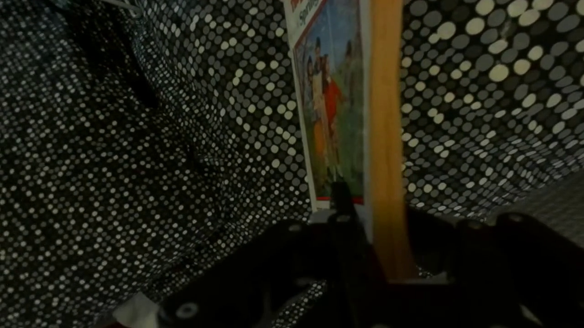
point (103, 208) vs point (384, 165) closest:
point (384, 165)
lens-to-point (169, 273) distance:
406 millimetres
point (362, 259) distance to camera:
94 millimetres
depth reading for point (242, 214):
359 millimetres
closest between point (509, 103) and point (184, 227):
point (509, 103)
